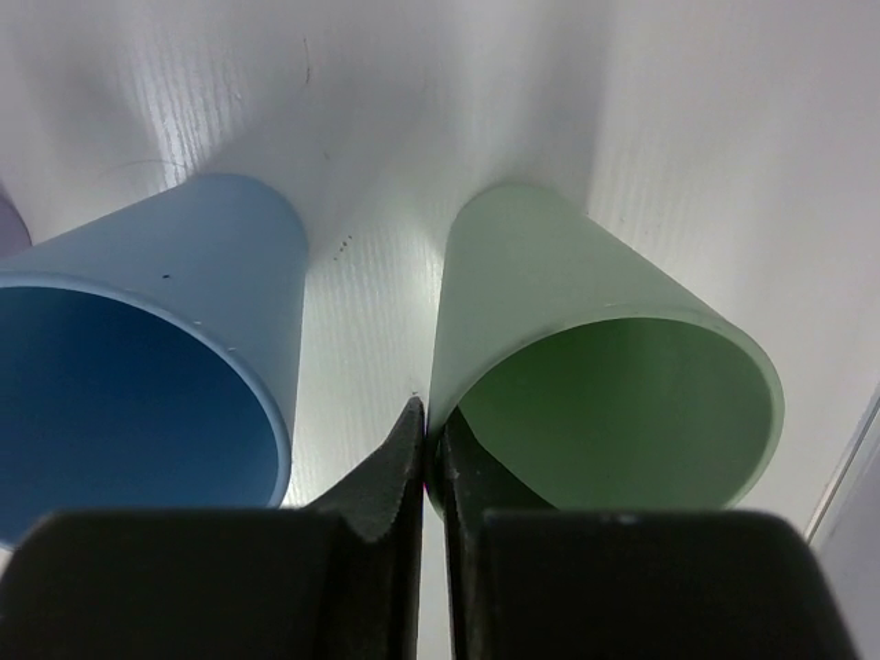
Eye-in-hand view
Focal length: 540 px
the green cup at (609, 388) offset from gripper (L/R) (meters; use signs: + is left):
-0.061
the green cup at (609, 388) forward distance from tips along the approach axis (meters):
0.023
